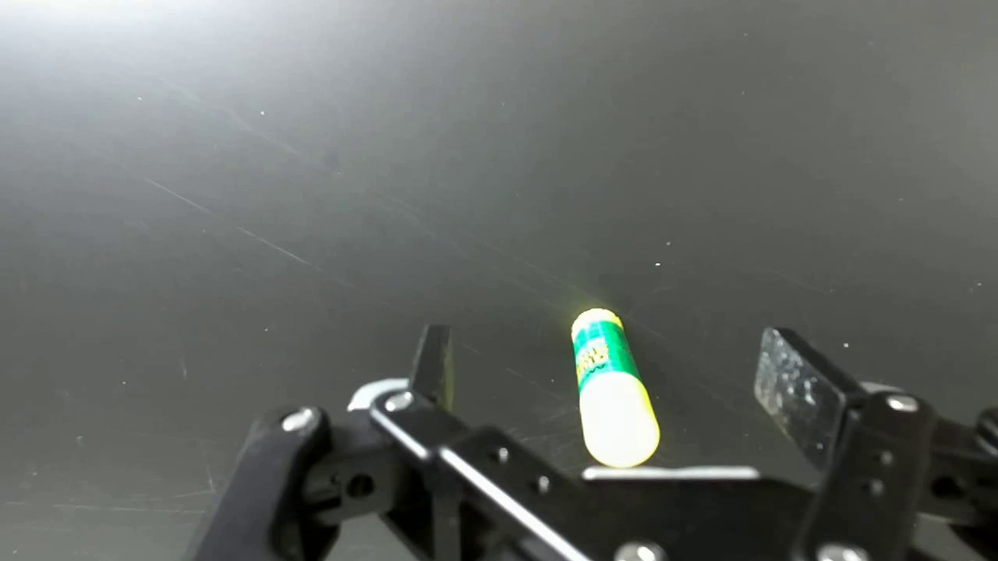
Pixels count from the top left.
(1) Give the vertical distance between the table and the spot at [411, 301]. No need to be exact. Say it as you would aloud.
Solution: zero millimetres
